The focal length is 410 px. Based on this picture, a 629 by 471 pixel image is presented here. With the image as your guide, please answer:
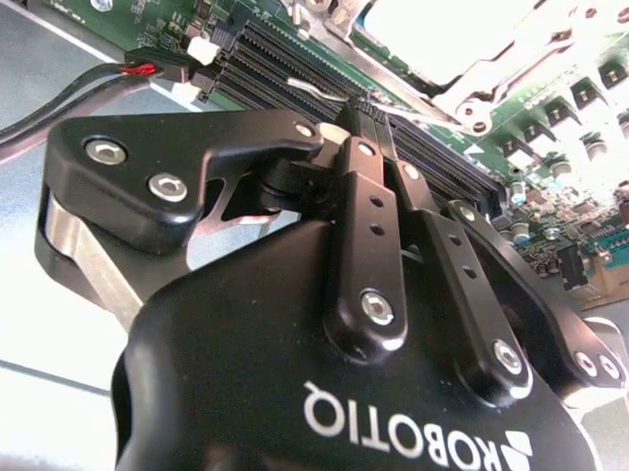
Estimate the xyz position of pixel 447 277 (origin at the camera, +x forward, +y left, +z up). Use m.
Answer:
(0.078, -0.026, -0.008)

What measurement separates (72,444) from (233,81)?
5.25 inches

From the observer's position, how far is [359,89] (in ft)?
0.517

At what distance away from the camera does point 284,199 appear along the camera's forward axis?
104 millimetres

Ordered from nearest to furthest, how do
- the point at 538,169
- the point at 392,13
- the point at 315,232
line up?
the point at 315,232 < the point at 392,13 < the point at 538,169

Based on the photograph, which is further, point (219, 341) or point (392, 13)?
point (392, 13)

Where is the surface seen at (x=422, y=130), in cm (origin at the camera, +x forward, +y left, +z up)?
(16.9, -4.5, 4.4)

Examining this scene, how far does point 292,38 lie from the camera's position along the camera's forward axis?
146 mm

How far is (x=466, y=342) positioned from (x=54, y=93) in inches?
6.23

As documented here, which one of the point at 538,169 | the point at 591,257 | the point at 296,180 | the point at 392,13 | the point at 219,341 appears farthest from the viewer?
the point at 591,257

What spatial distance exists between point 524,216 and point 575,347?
13.8 cm

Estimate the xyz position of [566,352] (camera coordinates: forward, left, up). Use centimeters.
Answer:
(7.7, -4.9, -2.3)

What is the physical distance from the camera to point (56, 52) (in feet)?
0.493

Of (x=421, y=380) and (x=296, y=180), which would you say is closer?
(x=421, y=380)

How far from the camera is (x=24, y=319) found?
4.34 inches

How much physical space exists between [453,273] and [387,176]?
0.142ft

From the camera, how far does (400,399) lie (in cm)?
5.7

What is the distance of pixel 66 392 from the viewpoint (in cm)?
10.8

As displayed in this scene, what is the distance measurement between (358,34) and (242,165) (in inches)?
3.09

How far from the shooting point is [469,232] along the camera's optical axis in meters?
0.101

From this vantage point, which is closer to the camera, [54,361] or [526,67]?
[54,361]

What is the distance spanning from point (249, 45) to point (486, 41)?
0.082 metres

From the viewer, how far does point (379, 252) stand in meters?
0.074
